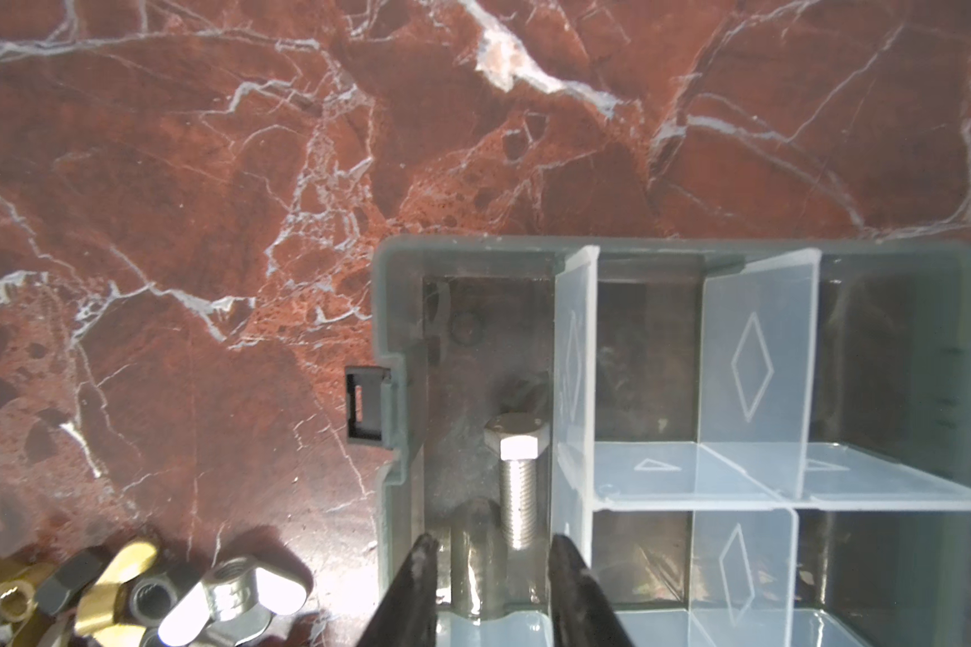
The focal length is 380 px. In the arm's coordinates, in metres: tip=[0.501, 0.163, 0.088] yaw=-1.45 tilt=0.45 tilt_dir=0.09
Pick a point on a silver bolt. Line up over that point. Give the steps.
Silver bolt: at (515, 433)
Going straight down, the gripper lands at: (492, 455)
Gap right in the image ~ 0.009 m
Gap up in the image ~ 0.015 m
Image right, in the arm's axes = (cos(yaw), sin(yaw)) = (cos(-1.45), sin(-1.45)) = (0.121, -0.993)
Image up, in the arm's axes = (-sin(yaw), cos(yaw)) = (0.993, 0.121)
Move = gap right * image right + gap up * image up = 0.009 * (0.121, -0.993) + 0.015 * (0.993, 0.121) = (0.016, -0.007) m
Target = tip + move = (0.501, 0.163) + (0.016, -0.007) = (0.517, 0.156) m
Distance to move = sqrt(0.016**2 + (-0.007)**2) = 0.017 m
Lined up before the move (within 0.02 m)? 0.017 < 0.02, so yes
